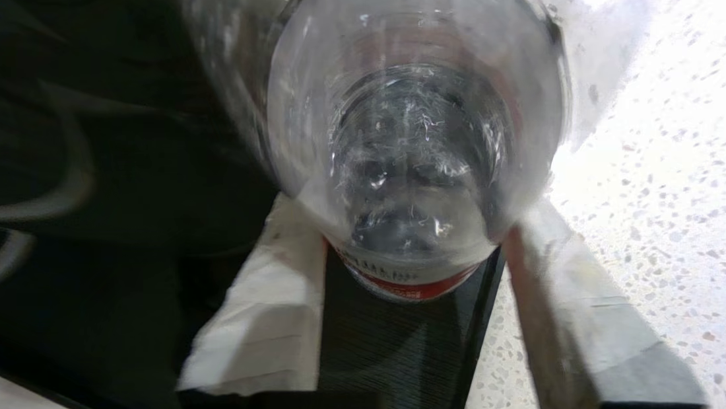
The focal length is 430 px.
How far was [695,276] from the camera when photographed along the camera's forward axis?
165 millimetres

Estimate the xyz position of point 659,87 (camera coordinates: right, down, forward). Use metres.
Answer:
(0.133, -0.052, 0.183)

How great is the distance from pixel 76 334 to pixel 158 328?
51 millimetres

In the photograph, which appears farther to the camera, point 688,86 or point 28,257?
point 28,257

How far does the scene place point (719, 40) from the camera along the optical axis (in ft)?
0.595

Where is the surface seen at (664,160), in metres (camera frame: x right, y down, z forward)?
(0.131, -0.019, 0.177)

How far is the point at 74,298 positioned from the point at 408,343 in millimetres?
184

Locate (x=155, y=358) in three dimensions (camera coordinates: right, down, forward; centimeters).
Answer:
(-10.4, 7.7, 21.4)

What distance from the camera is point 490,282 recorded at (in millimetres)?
178

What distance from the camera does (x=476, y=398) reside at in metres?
0.176

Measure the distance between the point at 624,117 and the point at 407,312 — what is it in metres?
0.130

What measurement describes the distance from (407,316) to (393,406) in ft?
0.127

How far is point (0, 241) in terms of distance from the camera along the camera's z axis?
24.4 cm

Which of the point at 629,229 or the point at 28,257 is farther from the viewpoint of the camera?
the point at 28,257

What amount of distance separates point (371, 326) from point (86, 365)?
15.6 centimetres

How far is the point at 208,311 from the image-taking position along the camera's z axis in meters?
0.209

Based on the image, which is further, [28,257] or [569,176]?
[28,257]

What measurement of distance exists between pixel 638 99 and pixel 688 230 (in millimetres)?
61

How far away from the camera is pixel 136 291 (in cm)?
22.4

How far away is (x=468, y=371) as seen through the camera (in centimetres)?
17.4

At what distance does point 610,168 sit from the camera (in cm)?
18.2
